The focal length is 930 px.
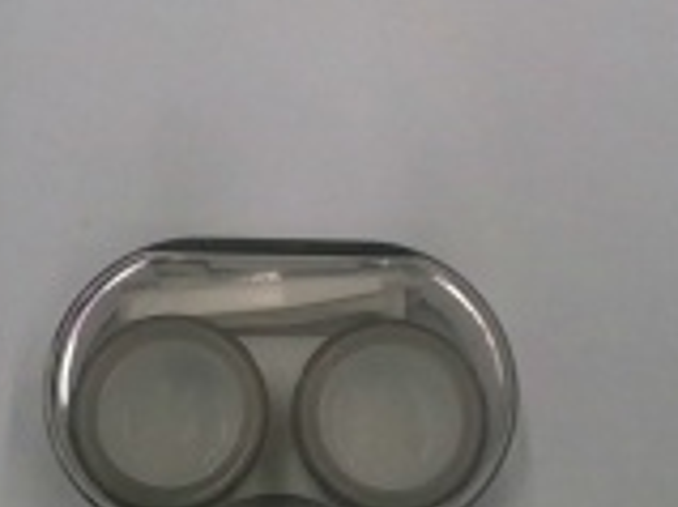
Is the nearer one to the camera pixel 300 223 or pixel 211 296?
pixel 211 296

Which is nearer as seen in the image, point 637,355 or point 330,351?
point 330,351

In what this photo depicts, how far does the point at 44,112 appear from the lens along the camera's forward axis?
6.06 inches

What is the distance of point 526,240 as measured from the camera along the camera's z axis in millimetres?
154

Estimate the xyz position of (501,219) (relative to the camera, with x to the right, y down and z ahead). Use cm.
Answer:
(2.7, -0.6, 15.5)

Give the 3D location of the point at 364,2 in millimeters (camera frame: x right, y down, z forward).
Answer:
(5, -46, 164)

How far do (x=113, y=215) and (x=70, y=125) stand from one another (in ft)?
0.06

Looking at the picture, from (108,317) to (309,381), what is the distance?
2.9cm

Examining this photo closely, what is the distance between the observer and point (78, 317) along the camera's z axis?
128mm

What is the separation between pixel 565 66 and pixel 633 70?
0.01 meters

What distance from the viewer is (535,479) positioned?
0.473 ft

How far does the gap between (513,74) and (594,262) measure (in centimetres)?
3.6

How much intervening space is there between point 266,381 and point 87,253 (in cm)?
3.9

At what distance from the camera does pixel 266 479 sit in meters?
0.13

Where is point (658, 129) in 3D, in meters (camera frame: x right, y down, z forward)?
(0.056, -0.022, 0.162)

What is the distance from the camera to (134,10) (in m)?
0.16

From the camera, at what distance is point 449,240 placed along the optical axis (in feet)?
0.50

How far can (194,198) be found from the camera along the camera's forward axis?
15.2cm

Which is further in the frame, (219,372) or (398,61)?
(398,61)

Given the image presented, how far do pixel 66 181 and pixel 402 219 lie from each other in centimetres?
5.6

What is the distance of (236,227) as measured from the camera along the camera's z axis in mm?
151
